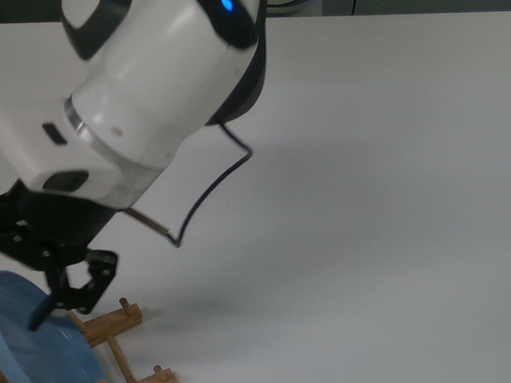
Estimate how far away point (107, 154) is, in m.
0.505
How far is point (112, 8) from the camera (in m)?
0.502
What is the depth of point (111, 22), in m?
0.504
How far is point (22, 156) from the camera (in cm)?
47.0
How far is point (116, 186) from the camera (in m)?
0.526
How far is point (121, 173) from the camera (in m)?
0.516
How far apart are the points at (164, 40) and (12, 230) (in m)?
0.214
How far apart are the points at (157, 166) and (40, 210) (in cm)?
9.8
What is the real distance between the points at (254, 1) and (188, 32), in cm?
18.2
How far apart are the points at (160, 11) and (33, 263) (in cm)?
24.8
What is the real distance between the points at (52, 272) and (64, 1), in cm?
22.0
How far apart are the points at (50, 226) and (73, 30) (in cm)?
15.2
